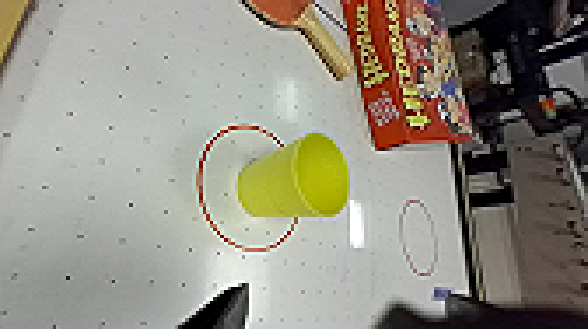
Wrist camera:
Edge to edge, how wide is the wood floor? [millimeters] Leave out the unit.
can't see any wood floor
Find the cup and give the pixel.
292,176
